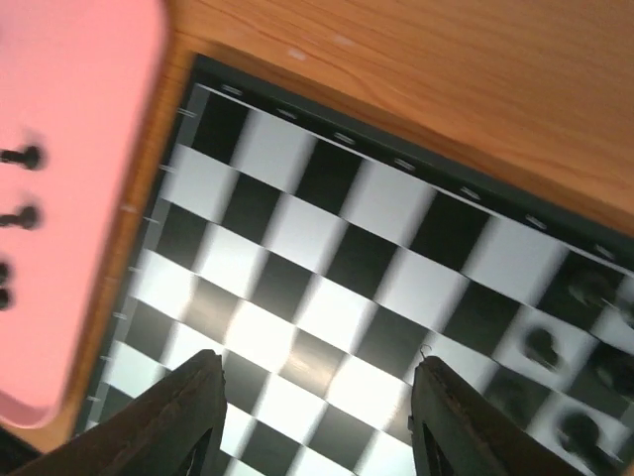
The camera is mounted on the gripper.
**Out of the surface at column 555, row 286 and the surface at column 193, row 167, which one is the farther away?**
The surface at column 193, row 167.

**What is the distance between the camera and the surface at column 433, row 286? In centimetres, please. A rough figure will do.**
About 19 cm.

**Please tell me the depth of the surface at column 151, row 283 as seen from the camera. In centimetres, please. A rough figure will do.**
About 22 cm.

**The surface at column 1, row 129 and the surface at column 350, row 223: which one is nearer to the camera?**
The surface at column 350, row 223.

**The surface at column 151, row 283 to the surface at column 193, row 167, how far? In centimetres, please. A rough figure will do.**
About 7 cm.

